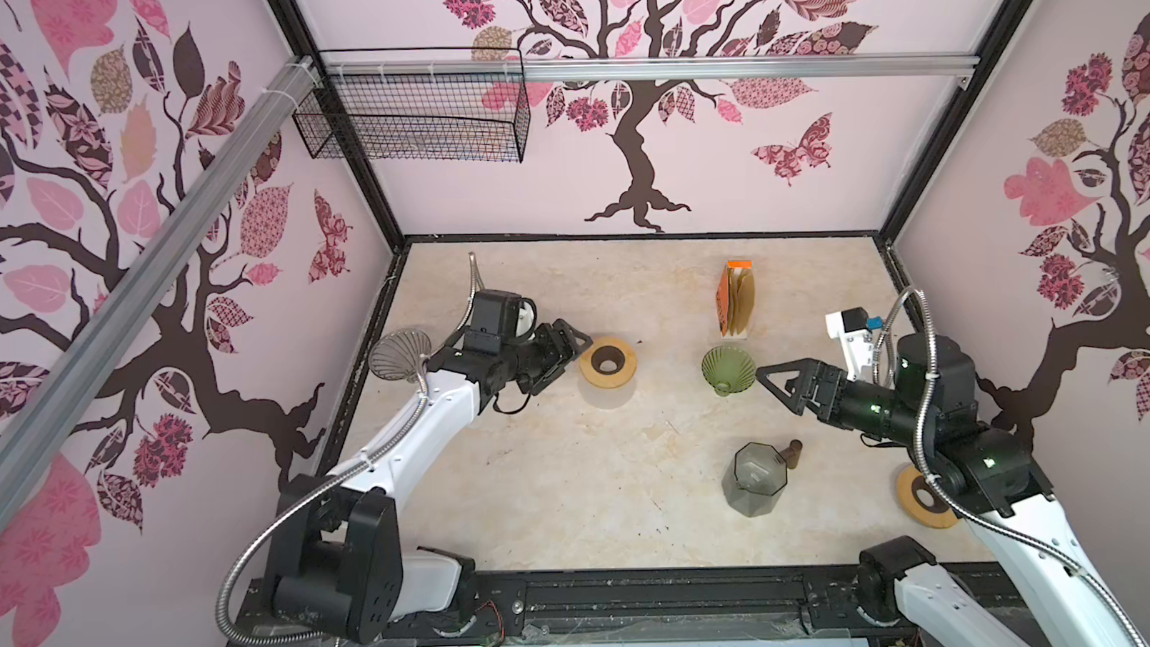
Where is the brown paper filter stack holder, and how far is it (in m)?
(736, 284), 1.045 m
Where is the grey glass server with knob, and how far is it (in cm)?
(756, 477), 92.0 cm
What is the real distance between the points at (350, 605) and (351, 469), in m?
0.105
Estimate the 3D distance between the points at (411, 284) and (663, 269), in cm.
56.4
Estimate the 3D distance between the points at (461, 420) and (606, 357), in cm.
36.9
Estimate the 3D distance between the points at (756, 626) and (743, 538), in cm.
11.8
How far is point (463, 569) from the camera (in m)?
0.660
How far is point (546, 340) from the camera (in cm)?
76.5
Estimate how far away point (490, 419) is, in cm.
94.1
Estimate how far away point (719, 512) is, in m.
0.843
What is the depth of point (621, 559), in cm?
79.7
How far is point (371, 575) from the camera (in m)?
0.420
